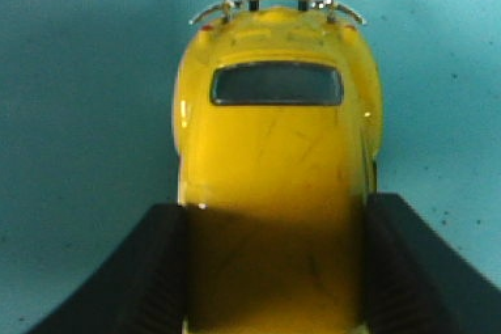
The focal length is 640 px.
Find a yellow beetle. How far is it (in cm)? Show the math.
Location: (279, 98)
Opposite edges: (185, 206), (362, 206)
Size in the image = 362 − 185 = 177 px
Physical size ≈ 3.1 cm
Distance from the camera = focal length × physical size / size in the image = 640 × 3.1 / 177 = 11.2 cm
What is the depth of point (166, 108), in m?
0.17
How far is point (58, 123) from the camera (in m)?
0.17
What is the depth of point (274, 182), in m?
0.11
